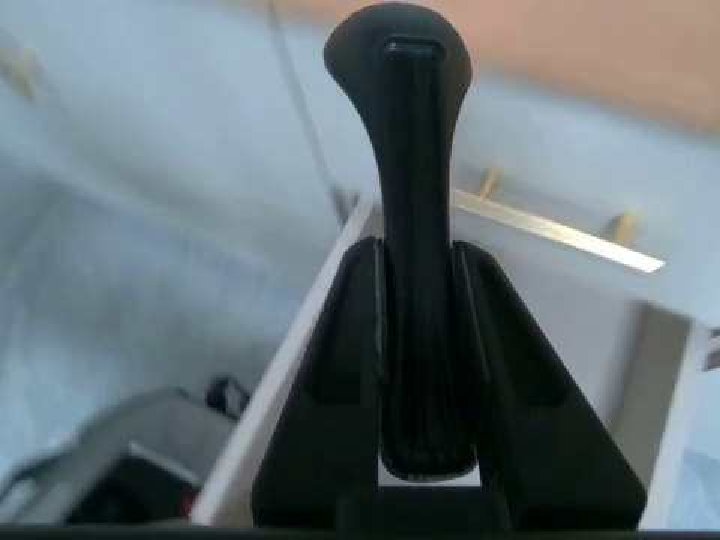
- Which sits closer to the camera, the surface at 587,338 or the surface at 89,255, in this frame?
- The surface at 587,338.
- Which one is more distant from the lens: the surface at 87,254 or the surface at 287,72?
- The surface at 87,254.
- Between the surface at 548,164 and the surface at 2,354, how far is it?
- 1165 mm.
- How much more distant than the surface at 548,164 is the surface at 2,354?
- 760 mm.
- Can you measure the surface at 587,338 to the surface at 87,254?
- 1015 mm.
